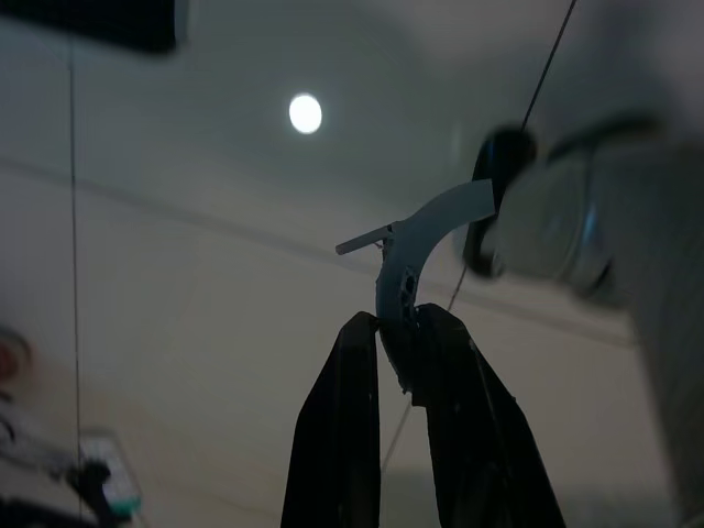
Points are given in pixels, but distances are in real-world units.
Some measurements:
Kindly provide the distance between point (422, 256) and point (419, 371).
27 millimetres
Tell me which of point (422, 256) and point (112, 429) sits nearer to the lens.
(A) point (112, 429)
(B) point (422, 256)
B
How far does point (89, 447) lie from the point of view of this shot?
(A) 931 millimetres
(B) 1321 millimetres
A
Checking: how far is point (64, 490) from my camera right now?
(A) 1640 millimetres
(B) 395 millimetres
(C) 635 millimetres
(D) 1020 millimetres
D
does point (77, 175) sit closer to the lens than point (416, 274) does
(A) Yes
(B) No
B
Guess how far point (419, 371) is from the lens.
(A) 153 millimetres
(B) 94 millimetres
B
